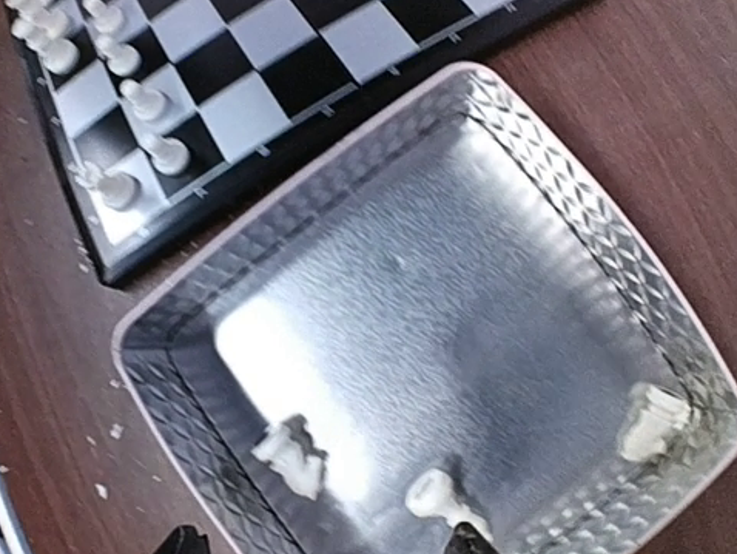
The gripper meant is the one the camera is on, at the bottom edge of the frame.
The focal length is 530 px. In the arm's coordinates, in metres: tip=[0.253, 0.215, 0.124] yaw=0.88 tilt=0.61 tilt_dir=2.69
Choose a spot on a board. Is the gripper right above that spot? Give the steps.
Board: pixel (281, 20)
Going straight down, the gripper lands at: (368, 453)
Error right in the picture: about -0.031 m
Error up in the picture: about 0.188 m
Picture right, in the arm's axes = (cos(yaw), sin(yaw)) = (cos(0.88), sin(0.88)) = (0.637, 0.771)
Picture up, in the arm's axes = (-sin(yaw), cos(yaw)) = (-0.771, 0.637)
Move = error right * picture right + error up * picture up = -0.031 * (0.637, 0.771) + 0.188 * (-0.771, 0.637) = (-0.165, 0.096) m
New position = tip + move = (0.253, 0.215) + (-0.165, 0.096) = (0.088, 0.311) m
Distance to move = sqrt((-0.165)^2 + 0.096^2) = 0.191 m
Lined up (within 0.02 m)? 0.191 >= 0.02, so no
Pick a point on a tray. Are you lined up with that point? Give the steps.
Tray: pixel (441, 297)
Going straight down, the gripper lands at: (368, 453)
Error right in the picture: about 0.031 m
Error up in the picture: about 0.062 m
Picture right, in the arm's axes = (cos(yaw), sin(yaw)) = (cos(0.88), sin(0.88)) = (0.637, 0.771)
Picture up, in the arm's axes = (-sin(yaw), cos(yaw)) = (-0.771, 0.637)
Move = error right * picture right + error up * picture up = 0.031 * (0.637, 0.771) + 0.062 * (-0.771, 0.637) = (-0.028, 0.063) m
New position = tip + move = (0.253, 0.215) + (-0.028, 0.063) = (0.225, 0.278) m
Distance to move = sqrt((-0.028)^2 + 0.063^2) = 0.069 m
Lined up (within 0.02 m)? 0.069 >= 0.02, so no
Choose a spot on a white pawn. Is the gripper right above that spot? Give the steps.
White pawn: pixel (107, 16)
Going straight down, the gripper lands at: (368, 453)
Error right in the picture: about -0.122 m
Error up in the picture: about 0.207 m
Picture right, in the arm's axes = (cos(yaw), sin(yaw)) = (cos(0.88), sin(0.88)) = (0.637, 0.771)
Picture up, in the arm's axes = (-sin(yaw), cos(yaw)) = (-0.771, 0.637)
Move = error right * picture right + error up * picture up = -0.122 * (0.637, 0.771) + 0.207 * (-0.771, 0.637) = (-0.237, 0.038) m
New position = tip + move = (0.253, 0.215) + (-0.237, 0.038) = (0.016, 0.253) m
Distance to move = sqrt((-0.237)^2 + 0.038^2) = 0.240 m
Lined up (within 0.02 m)? 0.240 >= 0.02, so no
